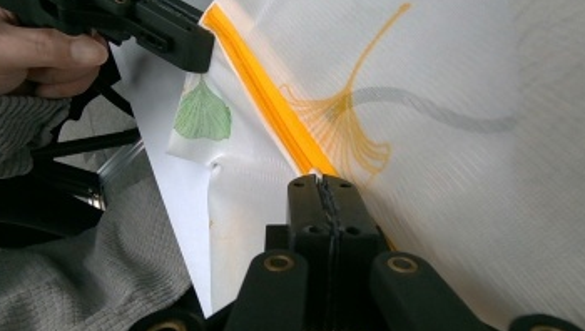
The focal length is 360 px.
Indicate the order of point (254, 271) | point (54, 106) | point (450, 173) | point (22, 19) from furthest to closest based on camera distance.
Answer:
point (54, 106) → point (22, 19) → point (450, 173) → point (254, 271)

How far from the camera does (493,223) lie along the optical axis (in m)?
0.130

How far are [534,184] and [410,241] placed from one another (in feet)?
0.151

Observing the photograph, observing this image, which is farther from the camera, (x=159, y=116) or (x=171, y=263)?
(x=171, y=263)

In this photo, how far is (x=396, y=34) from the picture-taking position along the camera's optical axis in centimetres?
17.1

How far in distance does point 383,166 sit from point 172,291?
258 millimetres

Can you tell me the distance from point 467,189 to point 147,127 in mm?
213

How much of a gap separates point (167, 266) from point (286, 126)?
0.808 ft

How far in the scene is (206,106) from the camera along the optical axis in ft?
0.700

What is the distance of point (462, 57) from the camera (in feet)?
0.502

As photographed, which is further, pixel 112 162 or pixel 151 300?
pixel 112 162

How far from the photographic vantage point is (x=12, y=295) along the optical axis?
32.3 cm

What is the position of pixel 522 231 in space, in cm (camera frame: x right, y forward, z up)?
(7.8, 12.5, -2.3)

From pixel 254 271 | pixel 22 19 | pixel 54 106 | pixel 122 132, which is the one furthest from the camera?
pixel 122 132

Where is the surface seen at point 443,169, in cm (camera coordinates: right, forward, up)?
(5.9, 14.3, -0.2)

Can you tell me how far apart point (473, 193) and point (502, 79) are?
0.046m

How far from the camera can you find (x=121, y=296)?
0.315 metres

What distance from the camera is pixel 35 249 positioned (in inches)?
16.24

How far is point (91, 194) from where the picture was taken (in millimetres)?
1274

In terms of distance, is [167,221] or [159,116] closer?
[159,116]

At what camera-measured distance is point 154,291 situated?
32.4 cm

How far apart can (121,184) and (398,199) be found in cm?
132.4

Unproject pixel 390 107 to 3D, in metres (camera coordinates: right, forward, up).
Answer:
(0.043, 0.161, 0.025)
